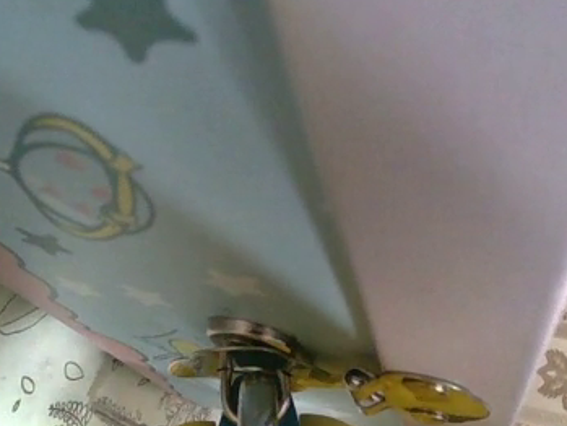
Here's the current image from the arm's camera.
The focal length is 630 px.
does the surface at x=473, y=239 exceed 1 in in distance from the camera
yes

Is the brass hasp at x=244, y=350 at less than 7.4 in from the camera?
yes

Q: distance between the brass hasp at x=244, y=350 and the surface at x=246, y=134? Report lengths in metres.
approximately 0.040 m

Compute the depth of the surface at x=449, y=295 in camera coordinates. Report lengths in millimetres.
approximately 62 mm

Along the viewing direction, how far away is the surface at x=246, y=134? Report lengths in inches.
approximately 1.8 in

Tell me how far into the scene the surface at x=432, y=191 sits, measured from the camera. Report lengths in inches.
approximately 1.9 in

